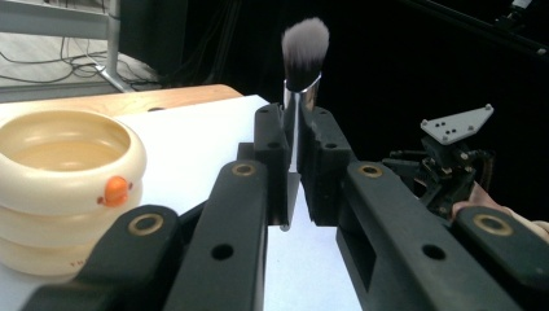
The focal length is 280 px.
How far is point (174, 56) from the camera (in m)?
1.819
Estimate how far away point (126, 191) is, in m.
0.197
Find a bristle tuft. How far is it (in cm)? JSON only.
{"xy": [306, 38], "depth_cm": 8.3}
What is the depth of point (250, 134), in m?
0.508
